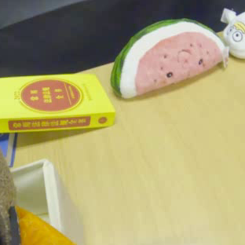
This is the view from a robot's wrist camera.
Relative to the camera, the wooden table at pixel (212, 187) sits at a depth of 39.1 centimetres.
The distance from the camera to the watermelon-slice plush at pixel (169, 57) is 54.6 centimetres.
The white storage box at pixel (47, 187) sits 24.5 centimetres from the camera.
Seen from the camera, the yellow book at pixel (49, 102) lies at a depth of 49.4 centimetres.
